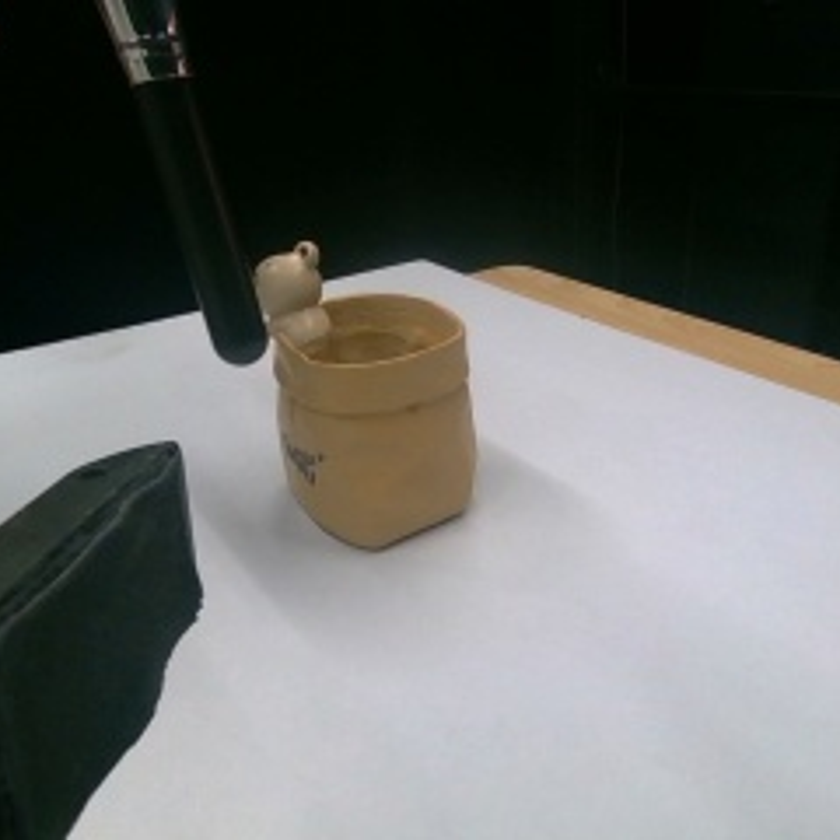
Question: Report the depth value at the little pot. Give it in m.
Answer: Around 0.266 meters.

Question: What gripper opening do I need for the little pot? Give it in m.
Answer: I'd estimate 0.071 meters.

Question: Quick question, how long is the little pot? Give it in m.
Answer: My estimate is 0.105 meters.

